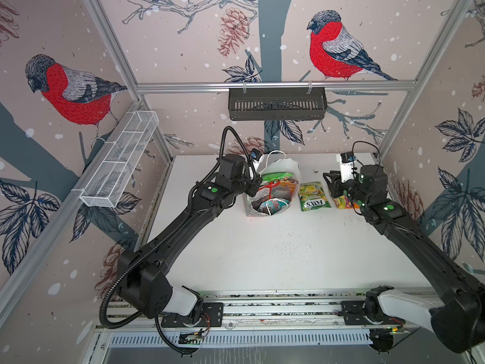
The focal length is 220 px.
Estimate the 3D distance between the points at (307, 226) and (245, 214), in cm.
28.0
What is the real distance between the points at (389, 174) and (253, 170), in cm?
87.5
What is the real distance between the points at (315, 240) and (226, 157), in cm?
55.8
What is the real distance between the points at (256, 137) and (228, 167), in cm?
63.8
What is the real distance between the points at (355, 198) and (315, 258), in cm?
35.9
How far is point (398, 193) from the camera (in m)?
1.11
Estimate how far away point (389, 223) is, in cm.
53.0
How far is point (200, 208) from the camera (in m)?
0.52
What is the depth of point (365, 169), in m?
0.60
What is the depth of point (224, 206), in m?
0.57
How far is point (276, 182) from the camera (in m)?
0.84
